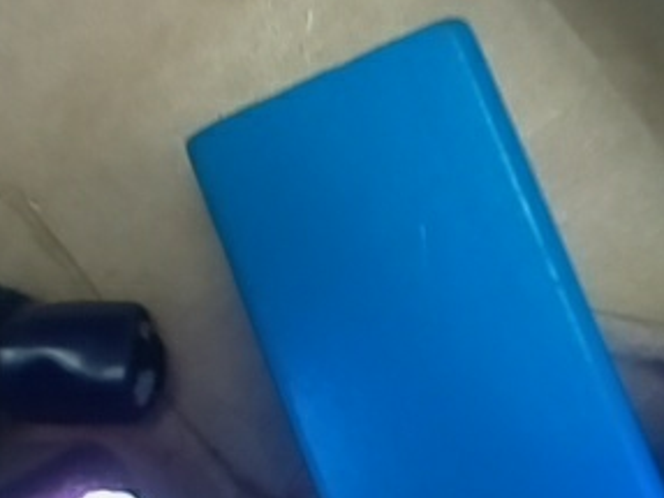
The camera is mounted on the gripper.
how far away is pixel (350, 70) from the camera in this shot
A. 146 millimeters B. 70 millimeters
B. 70 millimeters
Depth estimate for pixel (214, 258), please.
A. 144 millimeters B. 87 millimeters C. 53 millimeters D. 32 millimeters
B. 87 millimeters
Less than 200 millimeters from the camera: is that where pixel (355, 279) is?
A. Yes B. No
A. Yes
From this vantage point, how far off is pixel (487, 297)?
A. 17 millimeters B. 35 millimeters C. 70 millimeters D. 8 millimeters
C. 70 millimeters
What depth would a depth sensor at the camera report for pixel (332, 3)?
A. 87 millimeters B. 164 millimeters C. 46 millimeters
A. 87 millimeters
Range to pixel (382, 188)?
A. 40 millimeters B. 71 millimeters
B. 71 millimeters
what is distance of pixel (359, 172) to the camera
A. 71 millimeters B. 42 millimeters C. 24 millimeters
A. 71 millimeters
